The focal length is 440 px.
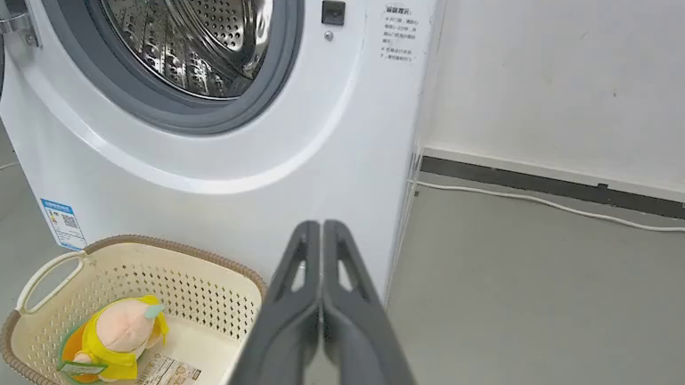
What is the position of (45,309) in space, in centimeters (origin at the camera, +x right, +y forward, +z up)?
(-39.1, 54.0, -15.4)

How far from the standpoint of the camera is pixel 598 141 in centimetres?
95.1

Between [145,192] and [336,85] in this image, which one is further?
[145,192]

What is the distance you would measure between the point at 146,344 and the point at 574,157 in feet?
2.997

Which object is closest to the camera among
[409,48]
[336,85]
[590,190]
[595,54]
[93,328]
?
[409,48]

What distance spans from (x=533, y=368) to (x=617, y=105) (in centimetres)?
55.7

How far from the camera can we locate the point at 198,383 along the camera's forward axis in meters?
0.598

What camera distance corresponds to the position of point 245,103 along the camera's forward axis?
51.0cm

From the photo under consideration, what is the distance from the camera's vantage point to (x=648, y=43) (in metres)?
0.830

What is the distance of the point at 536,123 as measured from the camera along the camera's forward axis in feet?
3.162

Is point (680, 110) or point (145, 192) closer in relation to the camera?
point (145, 192)

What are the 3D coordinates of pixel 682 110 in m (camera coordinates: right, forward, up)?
(0.653, 0.876, 0.157)

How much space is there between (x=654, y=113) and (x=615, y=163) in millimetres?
122

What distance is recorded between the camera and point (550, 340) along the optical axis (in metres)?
0.714

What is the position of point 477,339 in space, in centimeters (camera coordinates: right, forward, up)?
(21.5, 70.8, -23.5)

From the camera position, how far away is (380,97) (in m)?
0.441

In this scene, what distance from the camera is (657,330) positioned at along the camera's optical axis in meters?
0.742

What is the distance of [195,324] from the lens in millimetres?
665

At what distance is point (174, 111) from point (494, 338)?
59.4 cm

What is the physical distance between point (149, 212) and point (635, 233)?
95.7cm

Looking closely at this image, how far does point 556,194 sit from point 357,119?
0.749 meters

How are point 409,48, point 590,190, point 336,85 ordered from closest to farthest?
point 409,48 < point 336,85 < point 590,190
